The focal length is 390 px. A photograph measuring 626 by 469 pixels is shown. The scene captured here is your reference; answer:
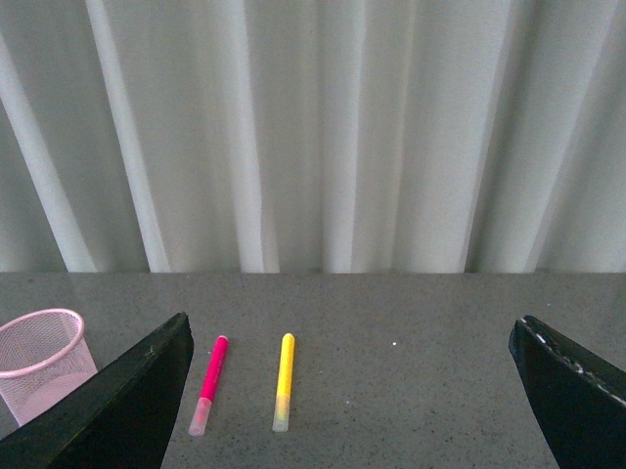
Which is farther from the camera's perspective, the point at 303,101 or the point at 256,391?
the point at 303,101

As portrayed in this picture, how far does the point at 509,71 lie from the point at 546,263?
35.7 cm

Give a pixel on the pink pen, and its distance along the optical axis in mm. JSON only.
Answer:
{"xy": [209, 382], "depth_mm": 436}

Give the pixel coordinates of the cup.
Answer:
[39,362]

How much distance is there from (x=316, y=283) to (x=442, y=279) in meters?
0.205

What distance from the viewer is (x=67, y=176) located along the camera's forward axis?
1.873 feet

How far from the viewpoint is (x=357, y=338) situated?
0.513 m

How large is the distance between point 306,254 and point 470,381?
1.113 feet

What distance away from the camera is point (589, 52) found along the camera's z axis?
1.573 ft

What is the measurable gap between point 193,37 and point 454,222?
1.532 feet

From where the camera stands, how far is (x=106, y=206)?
0.640 meters

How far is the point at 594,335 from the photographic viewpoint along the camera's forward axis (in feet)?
1.697

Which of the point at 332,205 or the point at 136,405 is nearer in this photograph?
the point at 136,405

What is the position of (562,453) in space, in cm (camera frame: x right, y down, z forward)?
(5.3, 4.6, 8.2)

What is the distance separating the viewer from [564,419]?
8.0 centimetres

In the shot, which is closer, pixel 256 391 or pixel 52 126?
pixel 256 391

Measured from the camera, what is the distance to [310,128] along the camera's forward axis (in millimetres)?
578

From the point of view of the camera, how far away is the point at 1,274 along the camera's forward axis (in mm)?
652

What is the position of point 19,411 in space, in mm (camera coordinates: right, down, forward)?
(-275, 162, 361)
